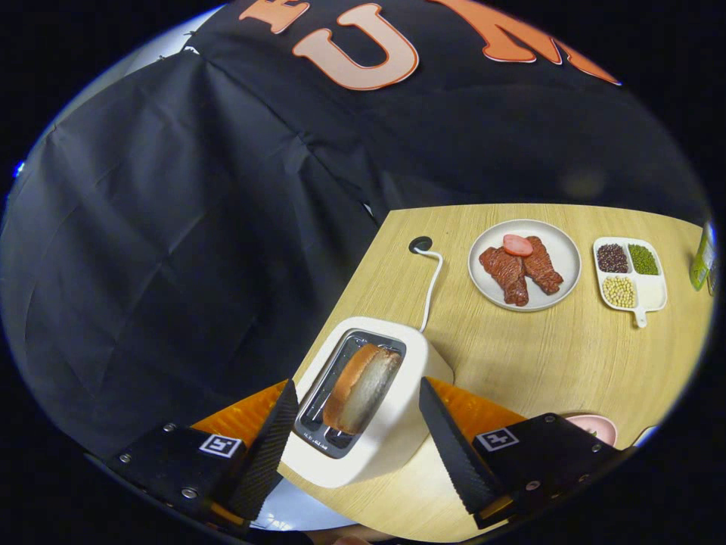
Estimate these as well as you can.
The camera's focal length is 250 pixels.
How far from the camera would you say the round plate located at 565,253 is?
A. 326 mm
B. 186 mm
A

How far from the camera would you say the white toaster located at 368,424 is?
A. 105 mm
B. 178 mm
B

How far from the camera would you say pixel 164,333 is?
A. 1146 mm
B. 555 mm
B

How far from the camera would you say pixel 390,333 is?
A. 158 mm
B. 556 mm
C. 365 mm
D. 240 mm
D

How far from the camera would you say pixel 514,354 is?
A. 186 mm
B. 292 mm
B

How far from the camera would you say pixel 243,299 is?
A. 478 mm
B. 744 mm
B

